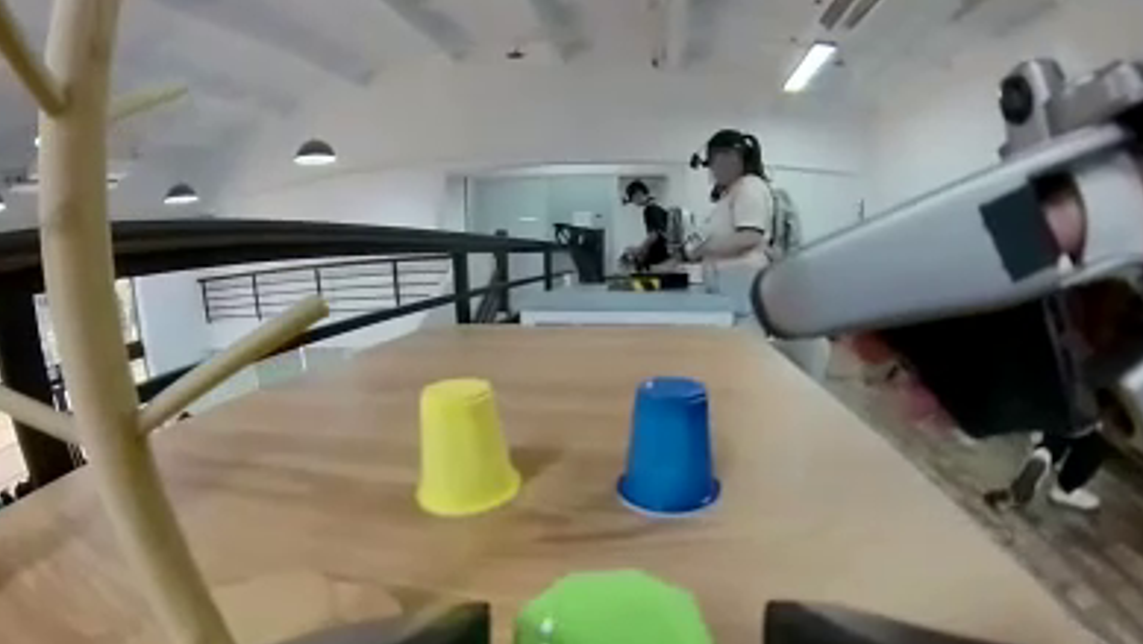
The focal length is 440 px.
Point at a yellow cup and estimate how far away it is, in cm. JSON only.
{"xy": [471, 474], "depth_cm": 27.7}
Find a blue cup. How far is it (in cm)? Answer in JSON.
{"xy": [665, 480], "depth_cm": 27.9}
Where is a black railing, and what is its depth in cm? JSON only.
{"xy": [380, 272], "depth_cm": 585.6}
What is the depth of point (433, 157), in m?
5.367
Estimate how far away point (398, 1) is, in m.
3.365
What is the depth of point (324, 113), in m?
5.087
